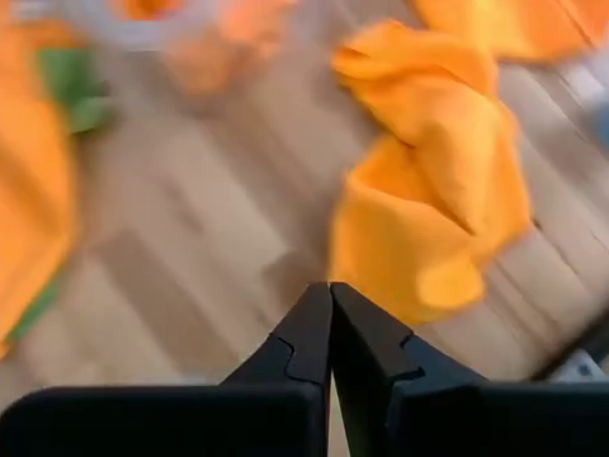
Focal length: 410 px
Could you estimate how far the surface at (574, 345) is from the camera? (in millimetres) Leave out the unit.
345

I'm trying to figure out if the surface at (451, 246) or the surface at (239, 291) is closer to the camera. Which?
surface at (451, 246)

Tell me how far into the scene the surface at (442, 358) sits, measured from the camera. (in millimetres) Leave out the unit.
67

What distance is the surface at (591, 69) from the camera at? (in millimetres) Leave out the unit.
378

